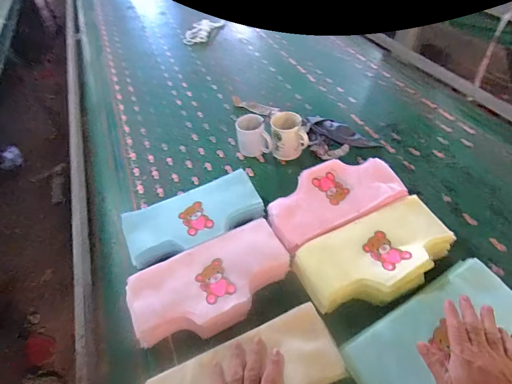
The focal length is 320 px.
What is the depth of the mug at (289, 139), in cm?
89.8
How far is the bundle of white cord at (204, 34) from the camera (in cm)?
161.8
